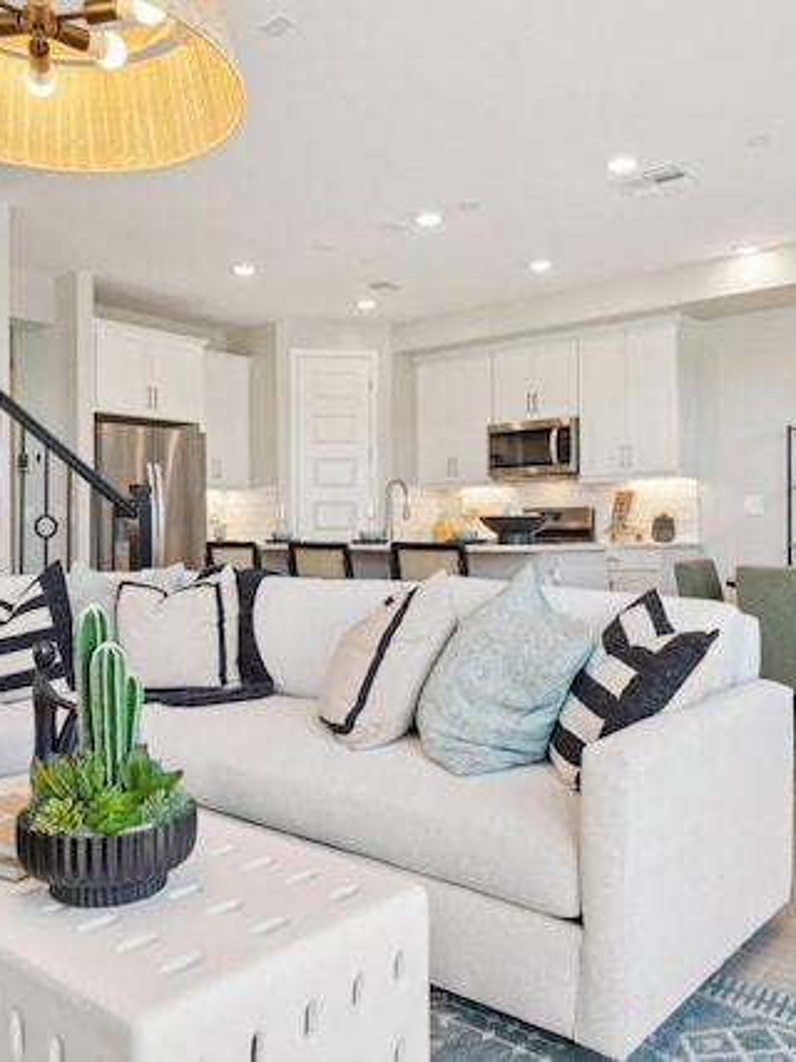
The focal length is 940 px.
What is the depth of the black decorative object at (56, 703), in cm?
167.0
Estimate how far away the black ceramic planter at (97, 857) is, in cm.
139.6
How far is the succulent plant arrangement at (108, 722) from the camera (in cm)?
143.7
